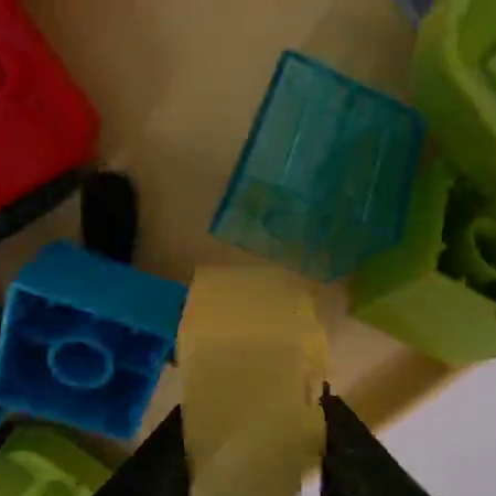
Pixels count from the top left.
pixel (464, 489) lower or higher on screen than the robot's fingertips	lower
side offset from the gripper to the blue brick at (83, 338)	3.5 cm to the left
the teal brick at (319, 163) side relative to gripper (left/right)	right
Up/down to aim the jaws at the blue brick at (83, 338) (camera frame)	up
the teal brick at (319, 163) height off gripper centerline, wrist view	5.4 cm up
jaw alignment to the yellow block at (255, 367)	0.1 cm to the left, 2.9 cm up
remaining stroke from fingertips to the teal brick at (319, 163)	1.4 cm
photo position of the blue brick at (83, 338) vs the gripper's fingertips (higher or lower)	higher
